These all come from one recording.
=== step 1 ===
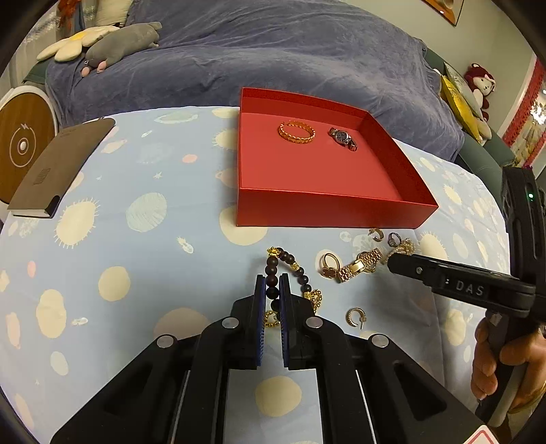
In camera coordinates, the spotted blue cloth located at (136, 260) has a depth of 15.8 centimeters.
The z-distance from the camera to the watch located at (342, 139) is 31.4 centimeters.
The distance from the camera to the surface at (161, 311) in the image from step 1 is 14.0 centimeters.
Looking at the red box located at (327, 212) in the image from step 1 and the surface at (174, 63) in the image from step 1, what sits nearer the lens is the red box located at (327, 212) in the image from step 1.
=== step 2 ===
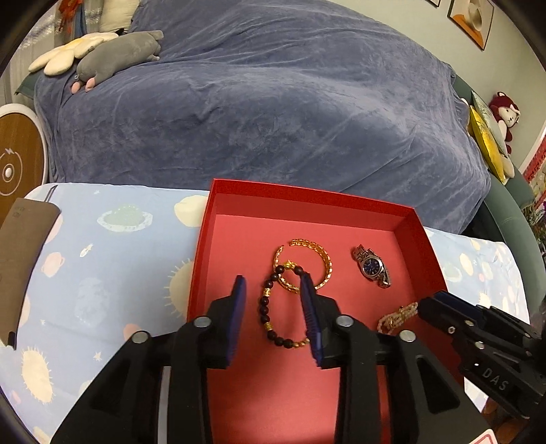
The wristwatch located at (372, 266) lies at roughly 20.8 centimeters from the camera.
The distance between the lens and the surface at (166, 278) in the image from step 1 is 15.7 centimeters.
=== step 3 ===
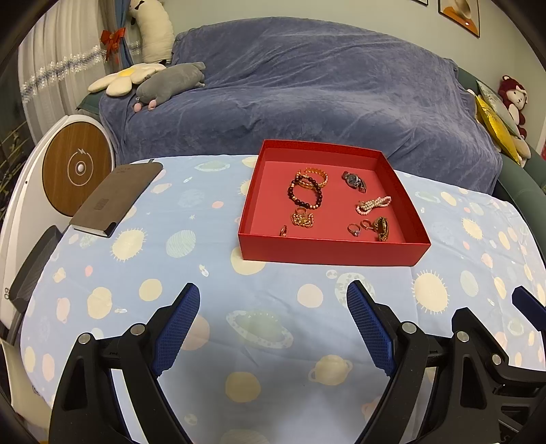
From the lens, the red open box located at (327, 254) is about 23.8 centimeters away.
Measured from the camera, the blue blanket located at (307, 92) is 81.5 centimeters away.
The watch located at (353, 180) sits 35.7 centimeters from the camera.
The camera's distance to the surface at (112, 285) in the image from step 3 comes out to 22.8 centimeters.
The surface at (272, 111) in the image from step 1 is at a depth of 32.5 centimeters.
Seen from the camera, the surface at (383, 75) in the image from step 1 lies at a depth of 82.2 centimeters.
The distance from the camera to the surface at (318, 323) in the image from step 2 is 7.9 centimeters.
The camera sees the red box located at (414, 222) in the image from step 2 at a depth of 22.2 centimeters.
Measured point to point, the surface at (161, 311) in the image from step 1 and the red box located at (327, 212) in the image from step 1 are 16.9 centimeters apart.
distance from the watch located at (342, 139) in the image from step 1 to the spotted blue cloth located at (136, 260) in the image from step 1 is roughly 33.3 centimeters
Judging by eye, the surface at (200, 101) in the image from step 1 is 64.1 centimeters from the camera.
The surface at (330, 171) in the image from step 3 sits 39.5 centimeters from the camera.
